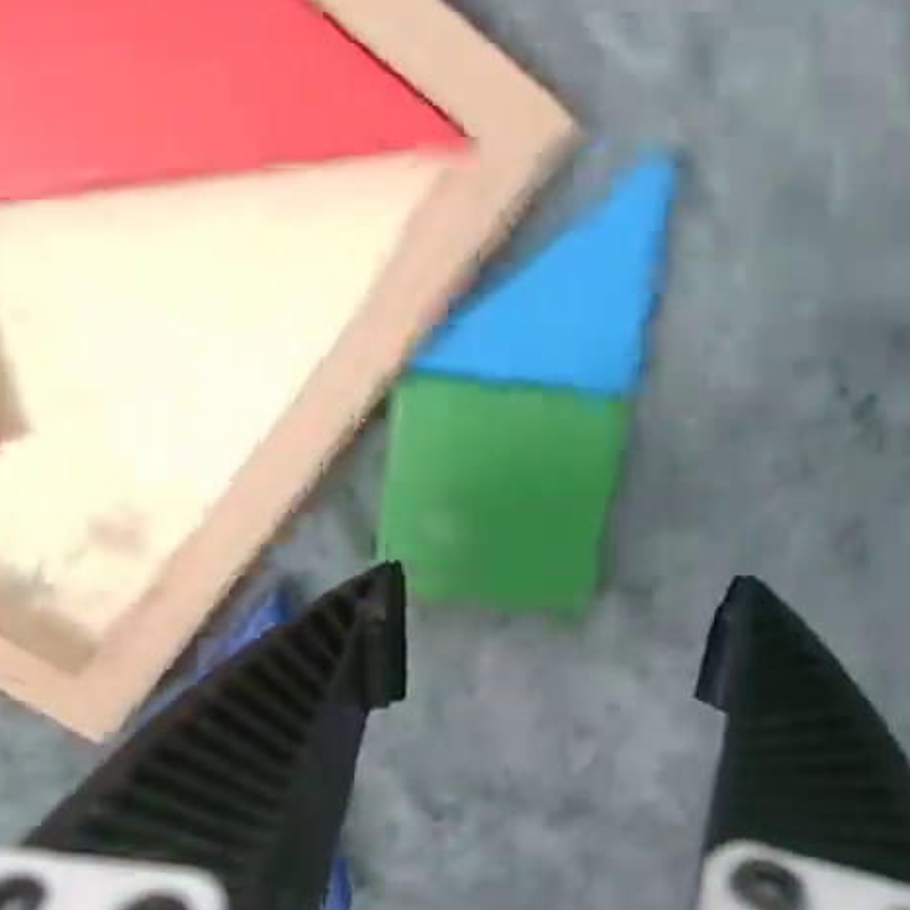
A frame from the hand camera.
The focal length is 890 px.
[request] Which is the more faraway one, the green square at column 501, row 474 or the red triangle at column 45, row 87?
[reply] The green square.
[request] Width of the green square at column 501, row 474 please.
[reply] About 3.5 cm.
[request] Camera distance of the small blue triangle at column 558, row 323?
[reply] About 12.9 cm.
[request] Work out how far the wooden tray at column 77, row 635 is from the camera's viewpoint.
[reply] About 14.4 cm.
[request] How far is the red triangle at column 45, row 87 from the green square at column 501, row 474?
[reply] About 8.0 cm.
